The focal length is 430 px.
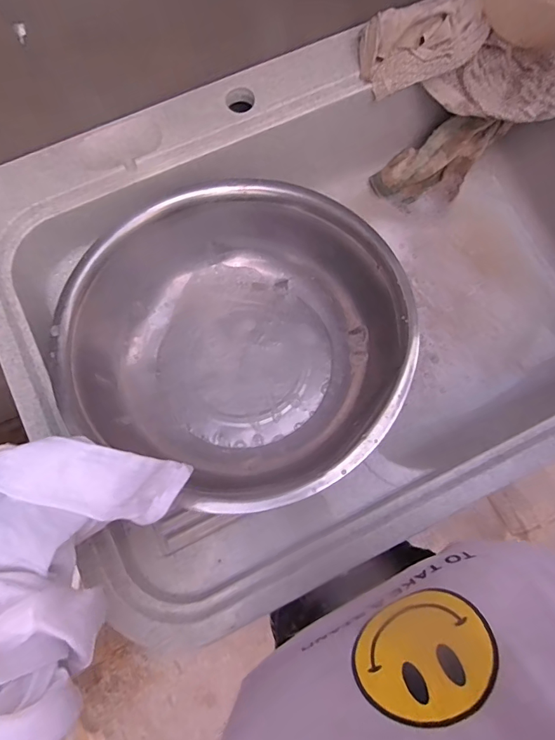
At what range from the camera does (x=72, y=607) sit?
24.9 cm

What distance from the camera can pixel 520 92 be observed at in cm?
55.7

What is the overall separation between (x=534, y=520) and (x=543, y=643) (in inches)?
46.41

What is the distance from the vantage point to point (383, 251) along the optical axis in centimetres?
44.2

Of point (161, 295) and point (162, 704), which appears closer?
point (161, 295)

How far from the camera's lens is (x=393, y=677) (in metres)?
0.232

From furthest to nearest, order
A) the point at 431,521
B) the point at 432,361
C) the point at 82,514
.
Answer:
1. the point at 432,361
2. the point at 431,521
3. the point at 82,514

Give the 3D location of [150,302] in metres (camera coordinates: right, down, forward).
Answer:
(-0.155, -0.083, 0.521)

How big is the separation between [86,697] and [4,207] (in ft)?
3.976

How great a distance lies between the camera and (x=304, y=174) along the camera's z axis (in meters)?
0.698

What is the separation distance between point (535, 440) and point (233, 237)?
41.5 cm

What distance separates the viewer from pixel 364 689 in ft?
0.762

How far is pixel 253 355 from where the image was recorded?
510 millimetres

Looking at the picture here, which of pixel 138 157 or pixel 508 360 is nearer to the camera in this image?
pixel 138 157

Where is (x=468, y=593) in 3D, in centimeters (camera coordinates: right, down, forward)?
(11.3, 13.2, 25.3)

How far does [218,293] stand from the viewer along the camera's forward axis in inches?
20.89

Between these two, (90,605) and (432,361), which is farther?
(432,361)

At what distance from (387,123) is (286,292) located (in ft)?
1.130

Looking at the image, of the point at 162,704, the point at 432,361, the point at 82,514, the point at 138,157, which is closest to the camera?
the point at 82,514

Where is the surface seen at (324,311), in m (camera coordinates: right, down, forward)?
(0.056, -0.070, 0.512)

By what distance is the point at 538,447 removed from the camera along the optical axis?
17.50 inches

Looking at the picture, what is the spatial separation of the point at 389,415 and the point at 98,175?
41.7cm

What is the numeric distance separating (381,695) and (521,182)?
70.7 cm
